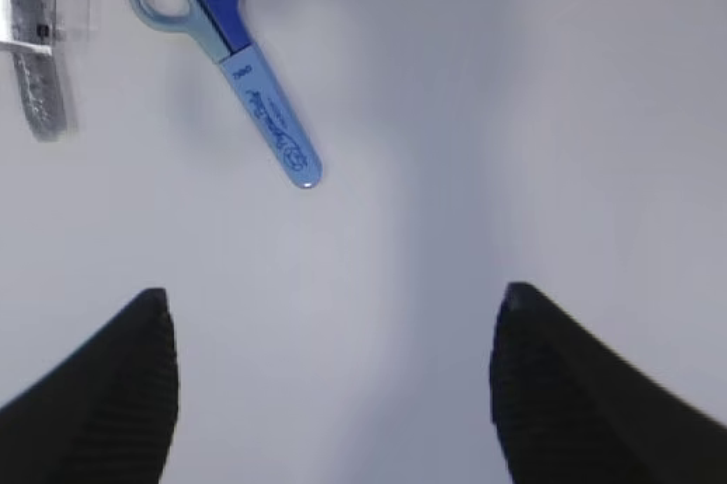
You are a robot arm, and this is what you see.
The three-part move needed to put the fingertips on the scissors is 0.05 m to the left, 0.00 m up and 0.20 m forward.
